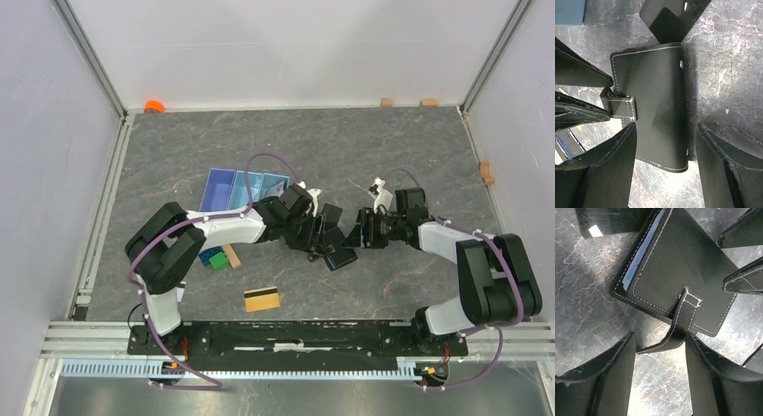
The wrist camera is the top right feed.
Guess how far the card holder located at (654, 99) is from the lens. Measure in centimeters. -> roughly 15.6 centimeters
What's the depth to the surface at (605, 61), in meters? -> roughly 0.229 meters
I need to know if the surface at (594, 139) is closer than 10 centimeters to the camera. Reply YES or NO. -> NO
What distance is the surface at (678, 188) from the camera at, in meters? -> roughly 0.189 meters
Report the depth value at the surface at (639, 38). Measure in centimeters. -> roughly 17.8 centimeters
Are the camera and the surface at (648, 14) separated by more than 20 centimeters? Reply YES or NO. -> NO
